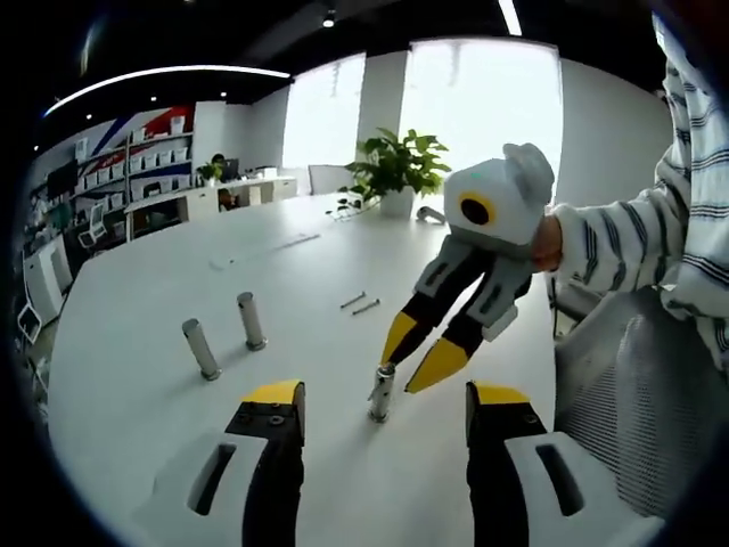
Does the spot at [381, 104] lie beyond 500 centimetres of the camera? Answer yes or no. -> No
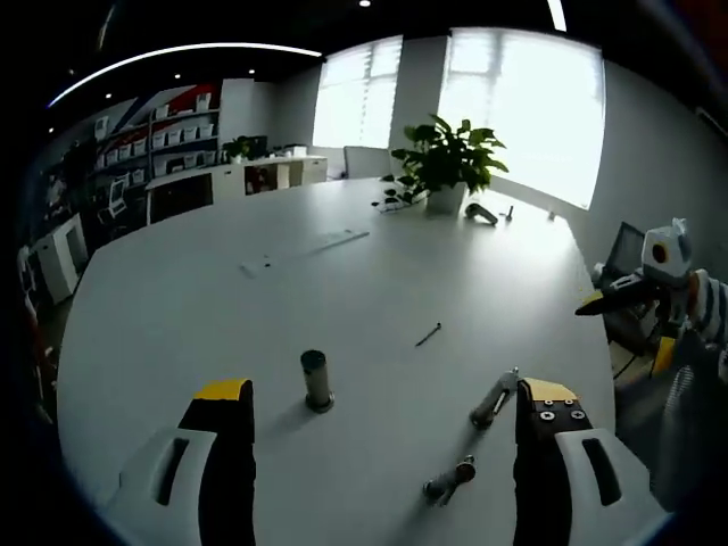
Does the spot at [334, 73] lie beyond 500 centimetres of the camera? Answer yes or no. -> No
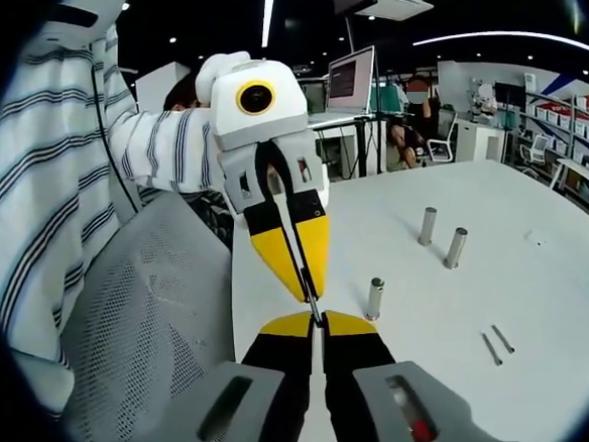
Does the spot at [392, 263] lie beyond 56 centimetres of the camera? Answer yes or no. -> No
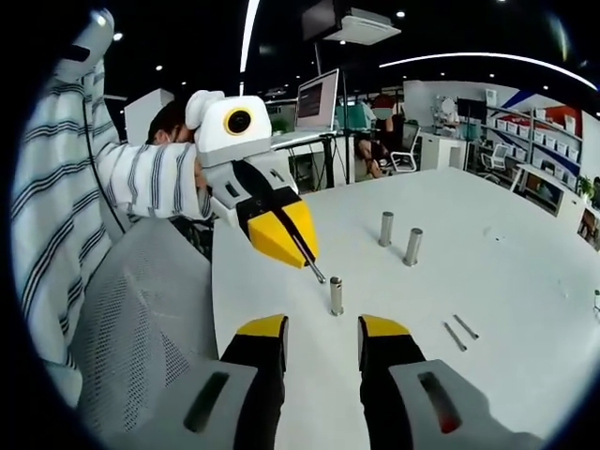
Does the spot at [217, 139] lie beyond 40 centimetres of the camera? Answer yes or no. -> No
